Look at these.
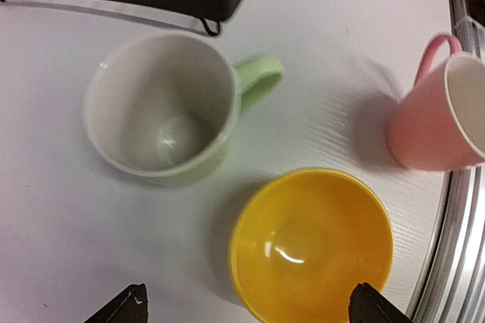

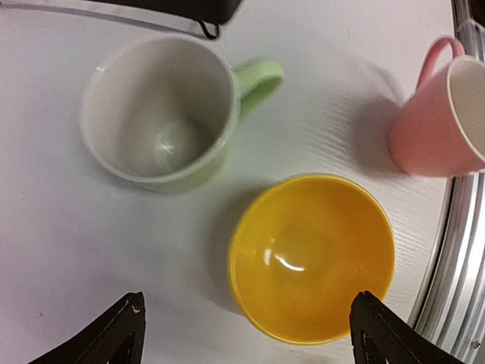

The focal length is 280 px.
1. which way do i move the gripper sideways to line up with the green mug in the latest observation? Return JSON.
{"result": "left"}
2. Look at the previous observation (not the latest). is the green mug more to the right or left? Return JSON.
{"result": "left"}
